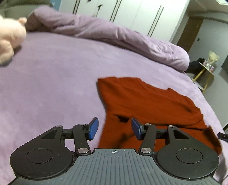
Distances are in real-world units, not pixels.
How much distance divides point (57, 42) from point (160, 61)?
789 millimetres

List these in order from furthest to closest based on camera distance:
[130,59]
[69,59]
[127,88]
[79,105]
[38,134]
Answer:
[130,59], [69,59], [127,88], [79,105], [38,134]

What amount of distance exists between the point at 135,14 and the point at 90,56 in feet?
5.972

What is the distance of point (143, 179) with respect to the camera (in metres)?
0.037

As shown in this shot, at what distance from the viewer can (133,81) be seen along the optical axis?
0.403 metres

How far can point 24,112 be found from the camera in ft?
0.559

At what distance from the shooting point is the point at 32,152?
46mm

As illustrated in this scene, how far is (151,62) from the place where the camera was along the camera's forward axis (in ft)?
2.405

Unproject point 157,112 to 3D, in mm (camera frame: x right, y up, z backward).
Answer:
(137, -58, -309)

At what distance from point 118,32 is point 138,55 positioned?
9.20 inches

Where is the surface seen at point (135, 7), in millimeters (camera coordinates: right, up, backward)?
(393, 1644, -1489)

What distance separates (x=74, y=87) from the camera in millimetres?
290

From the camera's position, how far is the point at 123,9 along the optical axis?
5.040 feet

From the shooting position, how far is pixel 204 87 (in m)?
1.690

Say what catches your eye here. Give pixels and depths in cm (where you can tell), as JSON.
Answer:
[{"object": "rust-red knit cardigan", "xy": [151, 102], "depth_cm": 33.9}, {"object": "purple bedspread", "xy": [50, 79], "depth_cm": 27.7}, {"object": "pink plush toy", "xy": [8, 38]}, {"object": "rolled purple duvet", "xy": [114, 37], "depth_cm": 72.8}]

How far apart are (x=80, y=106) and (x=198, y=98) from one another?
2.322 ft

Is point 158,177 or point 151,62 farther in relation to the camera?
point 151,62

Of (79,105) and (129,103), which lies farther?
(129,103)
